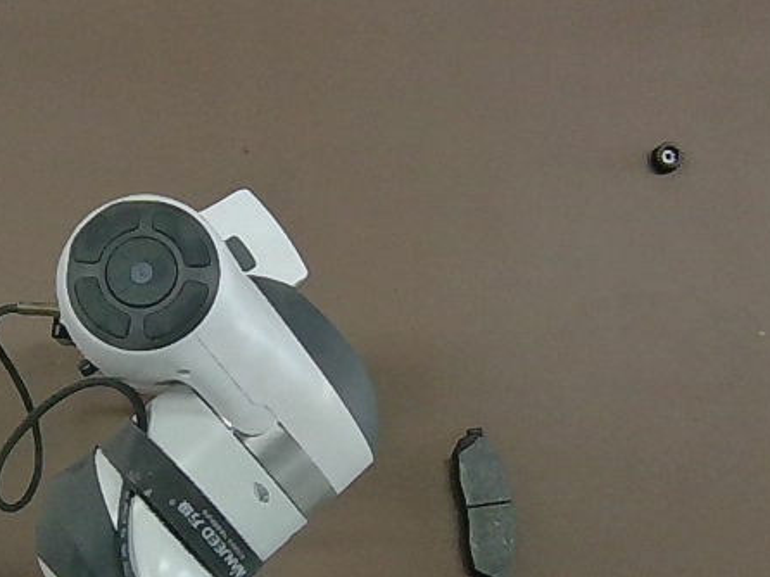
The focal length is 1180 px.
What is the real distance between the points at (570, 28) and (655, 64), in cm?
7.1
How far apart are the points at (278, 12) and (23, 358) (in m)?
0.333
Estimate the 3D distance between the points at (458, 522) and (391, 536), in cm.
5.0
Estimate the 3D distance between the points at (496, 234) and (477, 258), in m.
0.024
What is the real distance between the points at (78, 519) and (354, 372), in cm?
14.9
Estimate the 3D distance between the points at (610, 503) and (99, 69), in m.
0.507
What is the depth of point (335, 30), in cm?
92.5
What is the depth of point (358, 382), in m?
0.570
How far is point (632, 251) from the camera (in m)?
0.896
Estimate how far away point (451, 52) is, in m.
0.920
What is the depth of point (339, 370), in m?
0.563
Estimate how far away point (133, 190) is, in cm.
89.6
